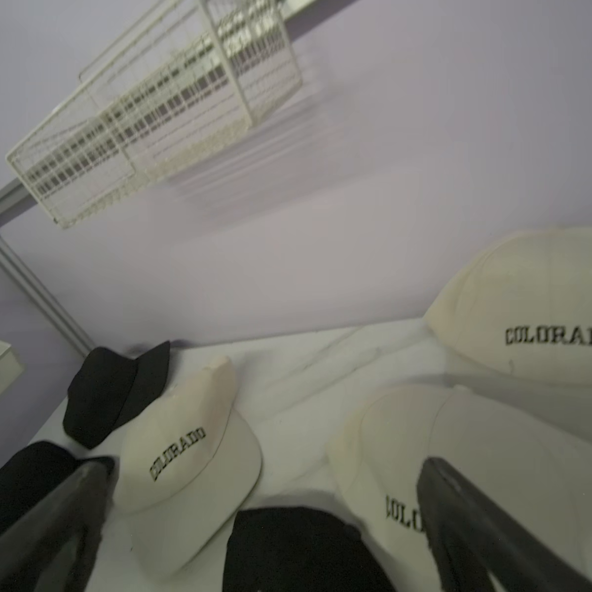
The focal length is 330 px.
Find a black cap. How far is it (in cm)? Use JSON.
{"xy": [292, 547], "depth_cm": 28.0}
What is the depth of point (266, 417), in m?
0.46
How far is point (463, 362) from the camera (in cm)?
38.2
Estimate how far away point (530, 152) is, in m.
0.34
